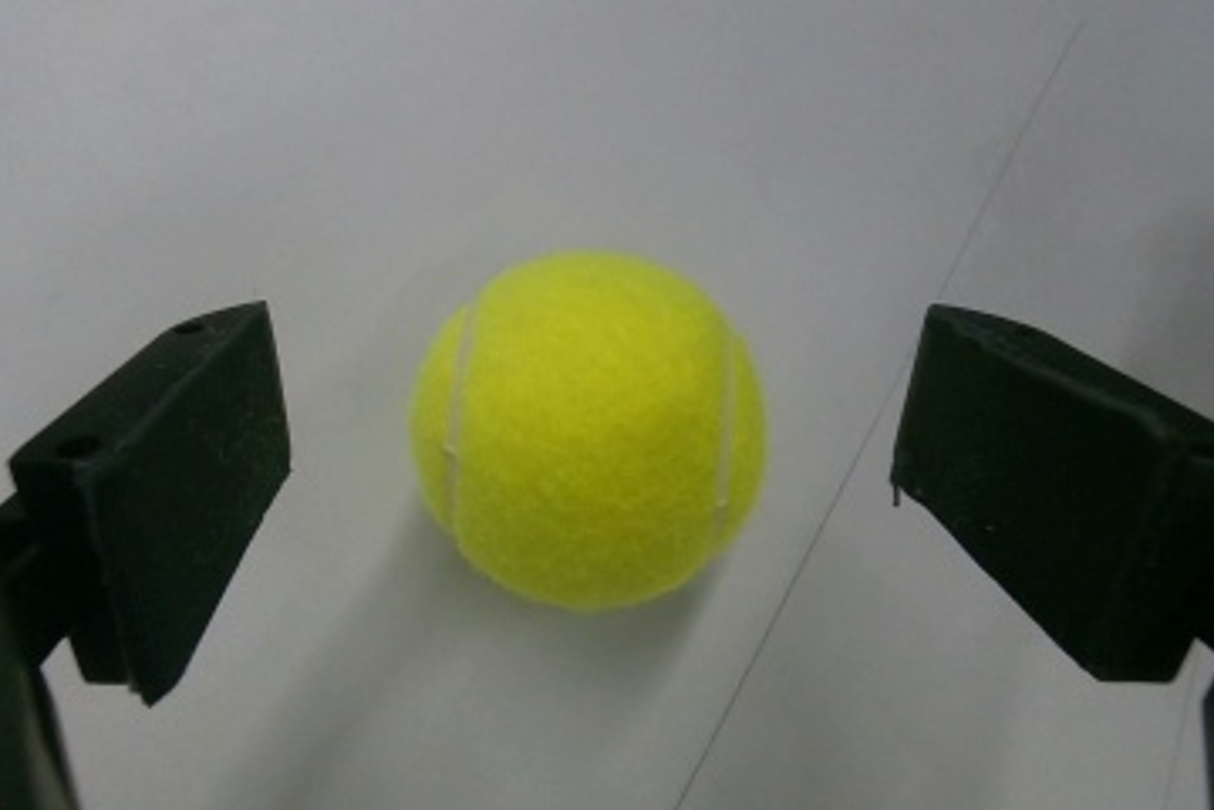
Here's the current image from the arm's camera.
Input: check: width of the yellow tennis ball < 0.03 m?
Output: nope
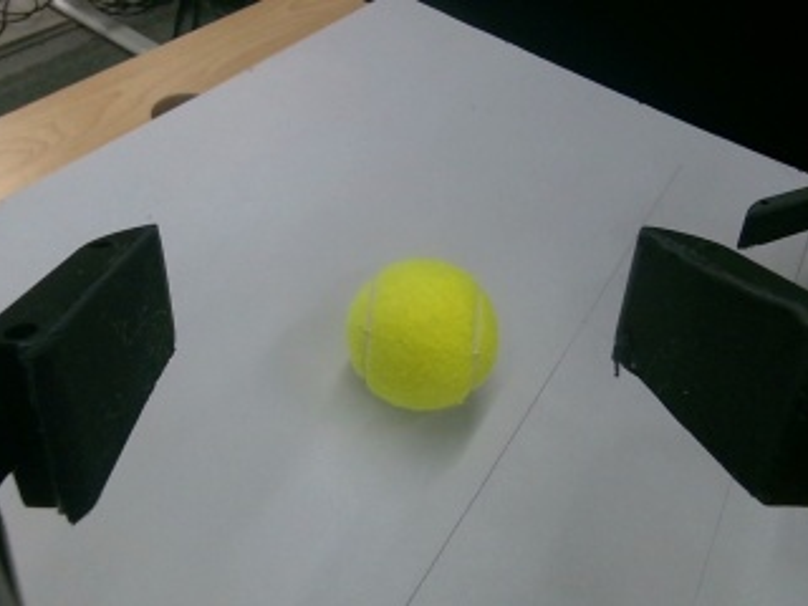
Input: check: width of the ball < 0.085 m?
Output: yep
